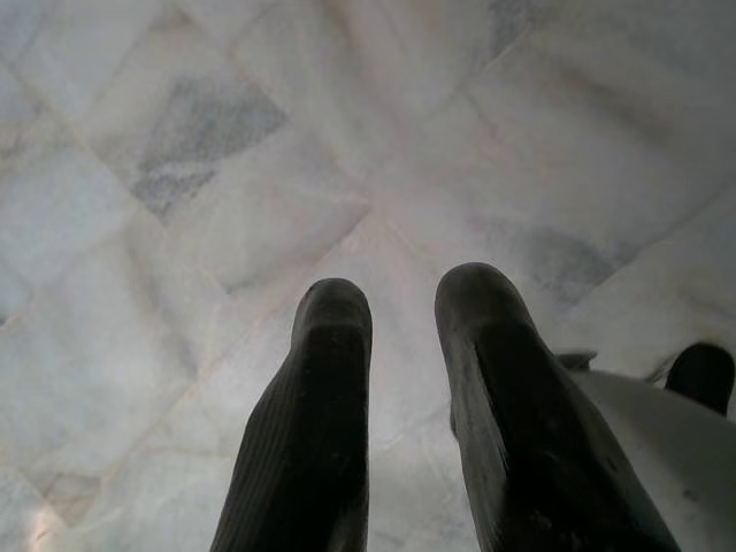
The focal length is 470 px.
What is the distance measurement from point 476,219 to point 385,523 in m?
0.453

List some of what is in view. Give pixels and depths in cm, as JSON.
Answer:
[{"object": "pale tiled floor", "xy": [174, 174], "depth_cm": 71.0}]

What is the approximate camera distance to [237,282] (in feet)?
2.295

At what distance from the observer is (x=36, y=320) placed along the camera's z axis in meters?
0.755

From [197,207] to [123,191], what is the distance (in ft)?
0.409

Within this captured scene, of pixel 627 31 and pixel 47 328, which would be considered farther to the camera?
pixel 47 328

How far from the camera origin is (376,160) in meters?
0.663

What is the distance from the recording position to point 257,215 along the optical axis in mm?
691

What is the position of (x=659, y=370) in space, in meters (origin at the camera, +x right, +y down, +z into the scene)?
(0.383, 0.129, 0.620)

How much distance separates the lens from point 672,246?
2.009 feet

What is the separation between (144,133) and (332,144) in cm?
29.5

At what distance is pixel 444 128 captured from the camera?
0.649m

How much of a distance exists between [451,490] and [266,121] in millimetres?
590

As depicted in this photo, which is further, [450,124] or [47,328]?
[47,328]

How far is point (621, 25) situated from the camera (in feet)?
2.023

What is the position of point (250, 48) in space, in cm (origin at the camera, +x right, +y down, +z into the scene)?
(-17.4, -32.8, 68.7)

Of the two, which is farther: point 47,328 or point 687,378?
point 47,328

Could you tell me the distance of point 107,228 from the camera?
28.75 inches
